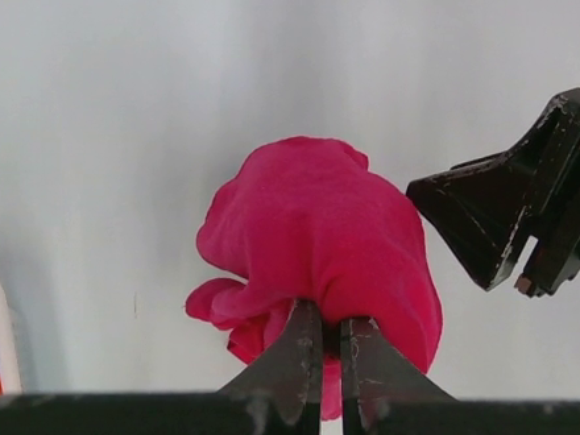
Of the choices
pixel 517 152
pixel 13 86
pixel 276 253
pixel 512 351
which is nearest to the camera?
pixel 276 253

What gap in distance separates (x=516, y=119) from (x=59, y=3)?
0.508 meters

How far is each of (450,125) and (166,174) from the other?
0.308 metres

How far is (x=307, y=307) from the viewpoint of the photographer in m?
0.125

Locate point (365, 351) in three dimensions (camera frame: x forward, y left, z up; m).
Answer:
(0.095, -0.014, -0.025)

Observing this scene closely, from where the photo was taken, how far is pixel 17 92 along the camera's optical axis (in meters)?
0.557

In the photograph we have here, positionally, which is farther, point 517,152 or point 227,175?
point 227,175

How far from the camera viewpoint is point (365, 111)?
0.559 m

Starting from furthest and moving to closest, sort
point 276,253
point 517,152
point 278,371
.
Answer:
point 517,152, point 276,253, point 278,371

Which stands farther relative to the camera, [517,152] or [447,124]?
[447,124]

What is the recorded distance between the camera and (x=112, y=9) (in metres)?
0.575

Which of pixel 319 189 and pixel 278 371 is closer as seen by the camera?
pixel 278 371

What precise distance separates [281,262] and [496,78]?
511mm

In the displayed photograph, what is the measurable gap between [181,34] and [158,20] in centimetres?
2.9

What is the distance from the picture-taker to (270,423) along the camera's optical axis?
0.041m

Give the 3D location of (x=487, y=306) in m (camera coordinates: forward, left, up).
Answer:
(0.524, -0.209, -0.094)

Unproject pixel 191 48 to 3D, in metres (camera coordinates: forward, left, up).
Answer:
(0.569, 0.103, 0.180)

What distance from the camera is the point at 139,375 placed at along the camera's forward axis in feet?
1.674

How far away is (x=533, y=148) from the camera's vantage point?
0.215 m

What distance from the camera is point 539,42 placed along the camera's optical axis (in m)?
0.579

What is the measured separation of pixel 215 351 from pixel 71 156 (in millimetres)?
245

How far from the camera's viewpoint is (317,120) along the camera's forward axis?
21.91 inches

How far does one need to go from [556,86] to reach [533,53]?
0.047m
